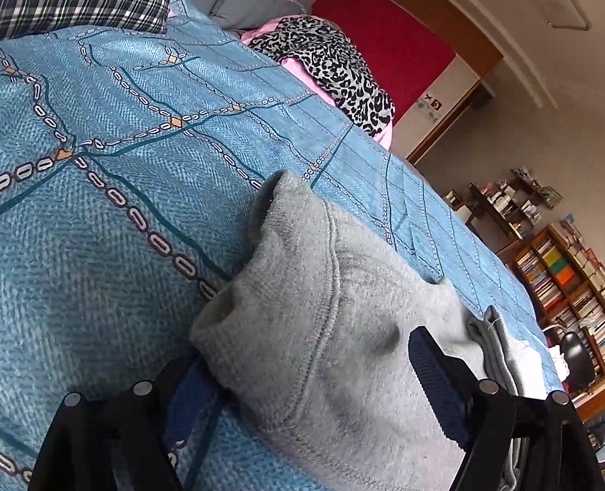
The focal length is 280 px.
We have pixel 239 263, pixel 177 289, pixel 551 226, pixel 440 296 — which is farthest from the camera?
pixel 551 226

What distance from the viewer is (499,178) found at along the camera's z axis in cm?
312.1

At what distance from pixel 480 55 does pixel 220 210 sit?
4.50m

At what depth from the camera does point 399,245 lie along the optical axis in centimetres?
35.8

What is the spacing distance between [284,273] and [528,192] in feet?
12.36

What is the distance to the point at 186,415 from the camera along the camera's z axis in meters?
0.07

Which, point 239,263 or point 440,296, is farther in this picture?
point 440,296

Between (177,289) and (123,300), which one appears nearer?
(123,300)

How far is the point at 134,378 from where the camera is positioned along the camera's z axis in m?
0.08

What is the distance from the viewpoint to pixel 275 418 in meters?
0.09

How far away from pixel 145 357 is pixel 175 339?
15mm

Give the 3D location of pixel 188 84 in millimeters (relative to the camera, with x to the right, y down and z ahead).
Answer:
(-140, -196, 274)

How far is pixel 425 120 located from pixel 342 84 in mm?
3250

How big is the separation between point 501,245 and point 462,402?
11.237 feet

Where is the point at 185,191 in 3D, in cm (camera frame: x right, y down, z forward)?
(-7.1, -3.4, 15.7)

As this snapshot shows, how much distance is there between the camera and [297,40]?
108.3 centimetres

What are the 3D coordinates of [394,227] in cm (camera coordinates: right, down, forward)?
(13.8, -2.7, 40.3)

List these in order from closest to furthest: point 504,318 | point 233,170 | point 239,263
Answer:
point 239,263 → point 233,170 → point 504,318

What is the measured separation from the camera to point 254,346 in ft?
0.30

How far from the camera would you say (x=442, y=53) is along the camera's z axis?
259.4 cm

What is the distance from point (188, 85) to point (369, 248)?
287 mm

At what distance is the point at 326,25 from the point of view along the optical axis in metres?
1.14

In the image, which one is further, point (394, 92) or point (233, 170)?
point (394, 92)
